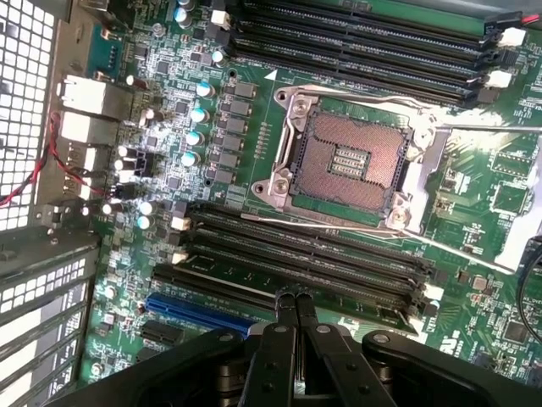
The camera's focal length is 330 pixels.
- point (294, 82) depth from viewpoint: 192 millimetres
- 3D dist point (446, 102) to point (200, 37): 145 millimetres
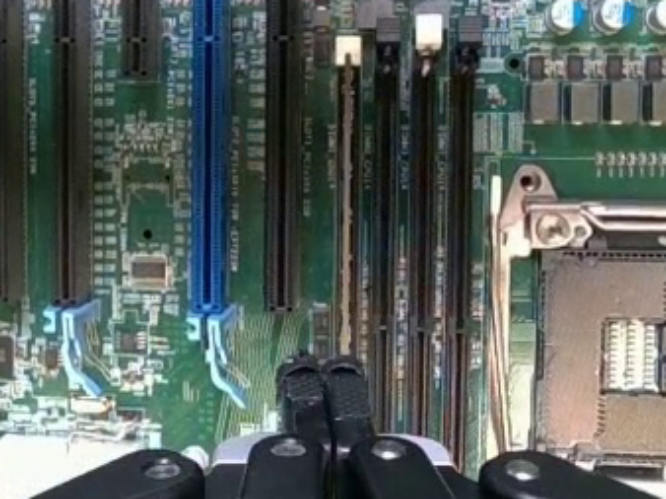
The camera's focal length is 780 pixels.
- point (503, 154) depth from viewpoint: 216 millimetres
- 3D dist point (592, 387) to point (503, 154): 67 millimetres
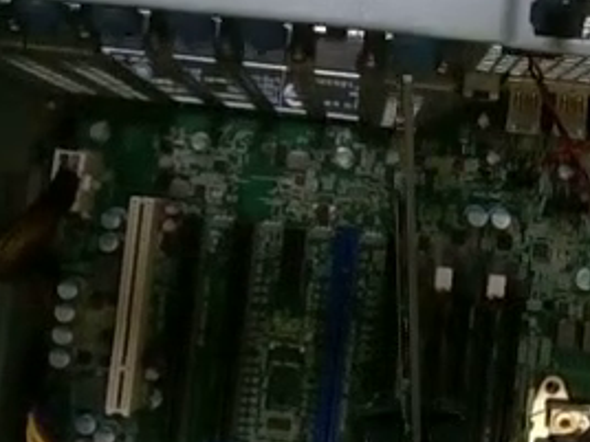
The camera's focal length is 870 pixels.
- point (481, 344) depth from viewpoint: 342 millimetres
- 3D dist point (3, 227) to point (302, 146): 118 millimetres
